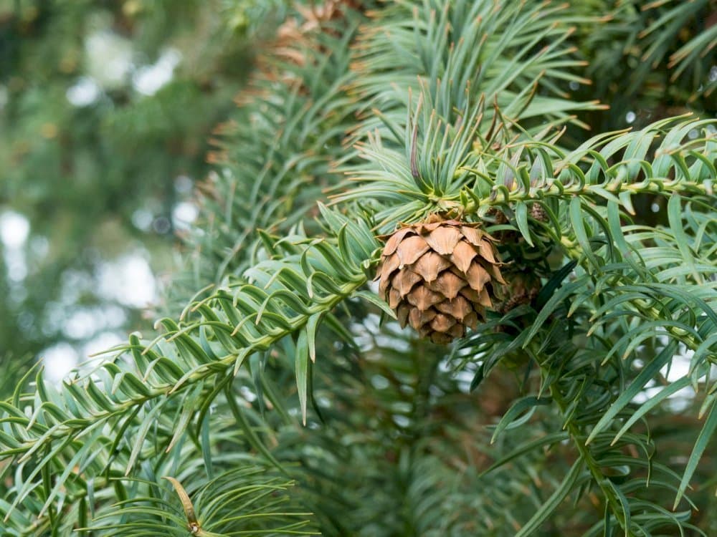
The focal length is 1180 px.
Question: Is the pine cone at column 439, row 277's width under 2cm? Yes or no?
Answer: No.

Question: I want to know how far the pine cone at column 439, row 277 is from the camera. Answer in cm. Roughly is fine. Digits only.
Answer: 30

